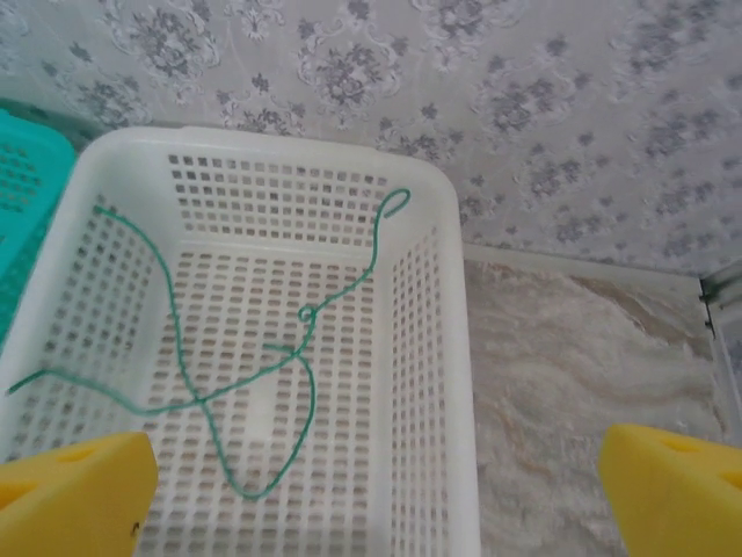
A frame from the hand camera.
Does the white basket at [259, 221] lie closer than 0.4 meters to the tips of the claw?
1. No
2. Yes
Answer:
2
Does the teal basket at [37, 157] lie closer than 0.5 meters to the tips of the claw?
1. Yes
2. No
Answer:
1
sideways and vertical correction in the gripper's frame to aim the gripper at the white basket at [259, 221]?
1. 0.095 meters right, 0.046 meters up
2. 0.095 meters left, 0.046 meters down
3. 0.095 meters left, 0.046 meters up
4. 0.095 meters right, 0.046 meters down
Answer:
2
